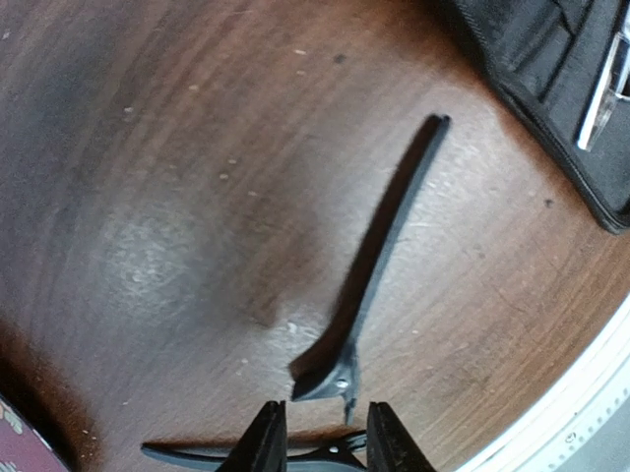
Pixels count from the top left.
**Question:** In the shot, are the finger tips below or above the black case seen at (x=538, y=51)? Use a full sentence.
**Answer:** The finger tips appear below the black case seen at (x=538, y=51) in the shot.

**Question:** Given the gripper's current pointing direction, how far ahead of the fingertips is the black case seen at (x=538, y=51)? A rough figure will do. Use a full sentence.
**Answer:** Looking down the gripper's axis, the fingertips are behind the black case by 5 centimeters.

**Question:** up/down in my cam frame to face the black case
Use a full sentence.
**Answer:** Judging by the wrist camera, the tool tip reaches alignment with the black case by moving up.

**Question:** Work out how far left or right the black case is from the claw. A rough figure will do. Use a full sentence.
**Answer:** The lateral offset of the black case from the gripper fingertips is 8 centimeters right.

